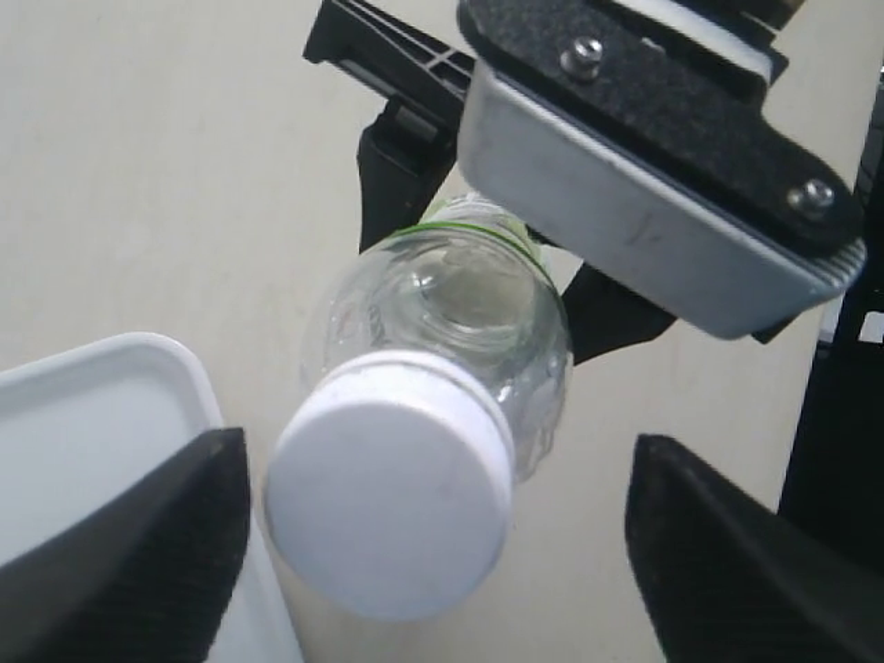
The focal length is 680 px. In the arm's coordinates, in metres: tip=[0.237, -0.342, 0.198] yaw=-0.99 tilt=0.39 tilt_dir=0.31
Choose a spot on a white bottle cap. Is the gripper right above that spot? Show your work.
White bottle cap: at (390, 500)
Spot straight below the gripper: (448, 482)
Gap right in the image ≈ -0.011 m
Gap up in the image ≈ 0.001 m
Image right, in the arm's axes = (cos(yaw), sin(yaw)) = (cos(-0.99), sin(-0.99)) = (0.549, -0.836)
Image up, in the arm's axes = (-sin(yaw), cos(yaw)) = (0.836, 0.549)
Move = gap right × image right + gap up × image up = -0.011 × (0.549, -0.836) + 0.001 × (0.836, 0.549) = (-0.005, 0.010) m
Goal = tip + move = (0.237, -0.342) + (-0.005, 0.010) = (0.232, -0.332) m
Length of the move = √((-0.005)² + 0.010²) = 0.011 m
Lined up (within 0.02 m)? 0.011 < 0.02, so yes
